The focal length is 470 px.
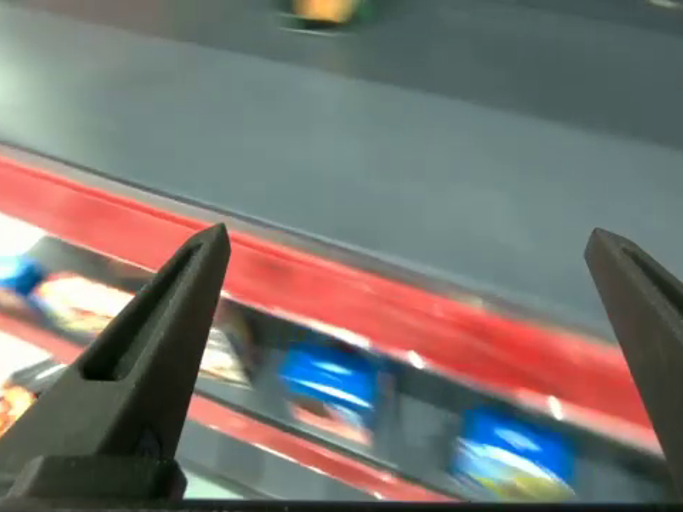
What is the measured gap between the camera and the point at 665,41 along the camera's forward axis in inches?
14.08

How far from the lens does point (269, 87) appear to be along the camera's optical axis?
1.098ft

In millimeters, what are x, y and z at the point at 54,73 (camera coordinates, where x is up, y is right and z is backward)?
(131, -204, -349)

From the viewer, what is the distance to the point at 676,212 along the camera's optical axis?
24.9cm

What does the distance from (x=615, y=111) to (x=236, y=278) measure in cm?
27.8

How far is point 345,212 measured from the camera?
26.4 cm

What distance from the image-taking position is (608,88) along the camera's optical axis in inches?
12.83

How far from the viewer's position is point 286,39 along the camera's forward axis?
37.2cm

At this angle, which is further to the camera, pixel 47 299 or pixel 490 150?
pixel 47 299

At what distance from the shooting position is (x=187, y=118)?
316mm

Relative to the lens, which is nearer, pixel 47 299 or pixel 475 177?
pixel 475 177

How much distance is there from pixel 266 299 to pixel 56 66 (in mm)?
248

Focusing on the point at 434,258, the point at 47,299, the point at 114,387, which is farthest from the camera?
the point at 47,299

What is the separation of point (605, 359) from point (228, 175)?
22.7cm

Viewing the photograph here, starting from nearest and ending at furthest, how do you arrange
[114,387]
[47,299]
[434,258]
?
[114,387]
[434,258]
[47,299]

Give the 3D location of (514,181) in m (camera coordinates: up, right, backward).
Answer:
(0.045, 0.105, -0.272)

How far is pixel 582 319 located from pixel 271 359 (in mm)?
445

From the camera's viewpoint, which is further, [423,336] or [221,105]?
[221,105]

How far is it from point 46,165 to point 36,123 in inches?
1.81

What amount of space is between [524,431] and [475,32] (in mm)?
344

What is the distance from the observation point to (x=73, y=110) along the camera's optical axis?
0.322 meters

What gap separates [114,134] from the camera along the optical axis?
0.307m

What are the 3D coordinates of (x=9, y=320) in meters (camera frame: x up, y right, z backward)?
(-0.090, -0.456, -0.678)
